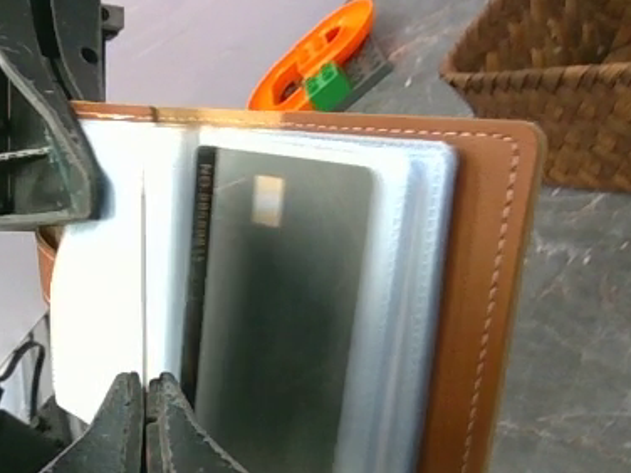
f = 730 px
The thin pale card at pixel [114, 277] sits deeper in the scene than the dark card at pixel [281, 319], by 4.2 cm.
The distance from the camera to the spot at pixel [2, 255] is 78.5 cm.
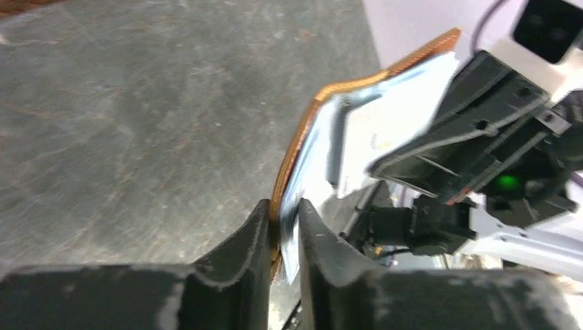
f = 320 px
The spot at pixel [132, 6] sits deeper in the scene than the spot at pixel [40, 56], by 5.0 cm.
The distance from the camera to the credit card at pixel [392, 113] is 17.3 cm.
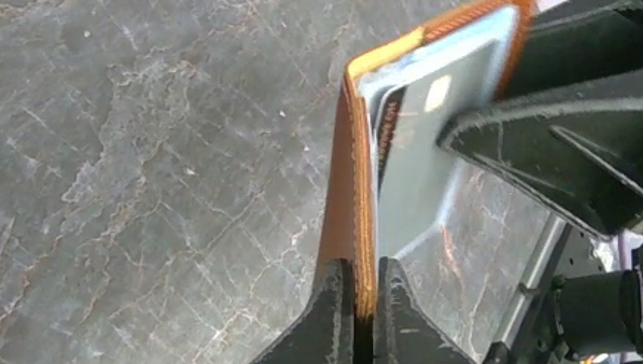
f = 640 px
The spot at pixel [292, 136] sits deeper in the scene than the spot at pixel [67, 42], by 7.7 cm.
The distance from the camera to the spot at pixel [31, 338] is 24.3 cm.
